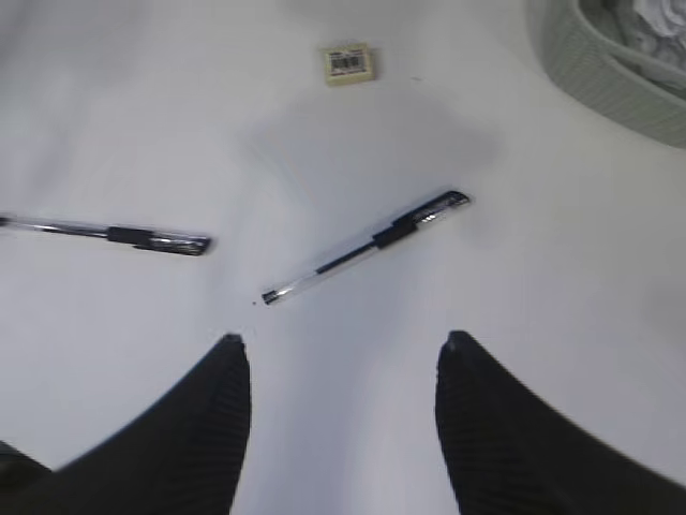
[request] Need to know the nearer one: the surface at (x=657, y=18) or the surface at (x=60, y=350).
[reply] surface at (x=657, y=18)
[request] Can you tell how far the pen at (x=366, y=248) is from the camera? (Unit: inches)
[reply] 13.7
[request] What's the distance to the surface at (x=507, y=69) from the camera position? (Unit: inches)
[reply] 14.2
